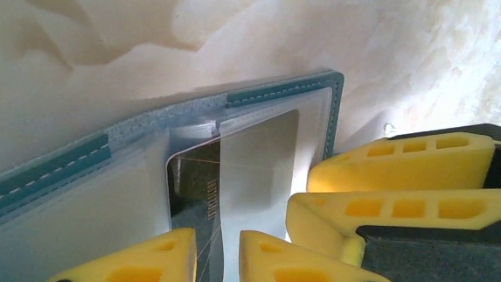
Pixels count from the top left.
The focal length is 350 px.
How far are the pincers' tips from the pale card at column 260, row 162?
Answer:
4.1 centimetres.
Determine how far the end effector tips are from the black credit card at column 195, row 188.
Answer:
2.2 centimetres.
